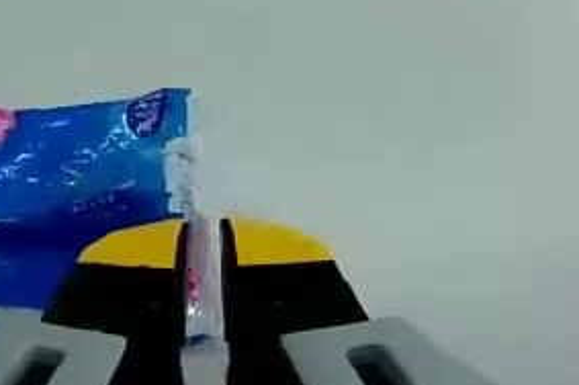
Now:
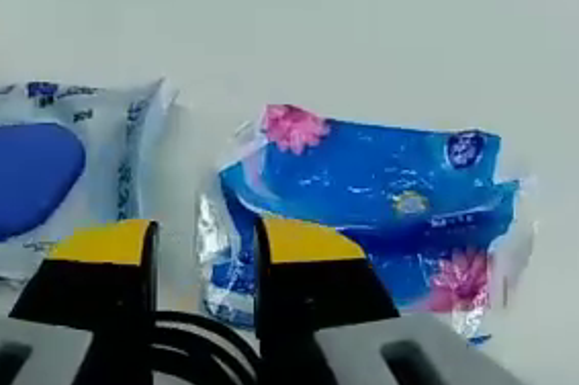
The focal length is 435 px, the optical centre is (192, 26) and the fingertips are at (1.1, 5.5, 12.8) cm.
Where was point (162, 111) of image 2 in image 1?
out of view
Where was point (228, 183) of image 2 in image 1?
out of view
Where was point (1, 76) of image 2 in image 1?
out of view
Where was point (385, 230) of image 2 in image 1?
[29, 221]
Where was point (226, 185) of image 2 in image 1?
out of view
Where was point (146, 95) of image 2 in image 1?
out of view
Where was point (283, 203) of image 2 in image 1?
out of view
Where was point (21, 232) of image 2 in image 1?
out of view
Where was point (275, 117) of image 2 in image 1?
out of view
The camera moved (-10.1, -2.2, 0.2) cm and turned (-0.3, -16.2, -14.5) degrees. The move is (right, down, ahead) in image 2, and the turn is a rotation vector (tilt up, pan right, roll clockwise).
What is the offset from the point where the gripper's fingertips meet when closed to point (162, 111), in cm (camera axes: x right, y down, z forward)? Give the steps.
Match in image 1: out of view, so can't triangulate
Depth by eye ≈ 21.8 cm
Right of the camera = (x − centre x) × depth ÷ focal length = (162 − 192) × 21.8 ÷ 435 = -1.5 cm
Down from the camera = (y − centre y) × depth ÷ focal length = (111 − 26) × 21.8 ÷ 435 = 4.3 cm
From the fingertips = (right, down, depth) − fingertips = (-1.5, 4.3, 21.8) − (1.1, 5.5, 12.8) = (-2.6, -1.2, 9.0) cm
Is that point where the fingertips would close? no
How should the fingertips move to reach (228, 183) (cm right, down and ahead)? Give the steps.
Match in image 1: out of view, so can't triangulate
Depth by eye ≈ 16.6 cm
Right of the camera ≈ 1.4 cm
Down from the camera ≈ 6.3 cm
From the fingertips = (right, down, depth) − fingertips = (1.4, 6.3, 16.6) − (1.1, 5.5, 12.8) = (0.3, 0.8, 3.8) cm
Is that point where the fingertips would close? no
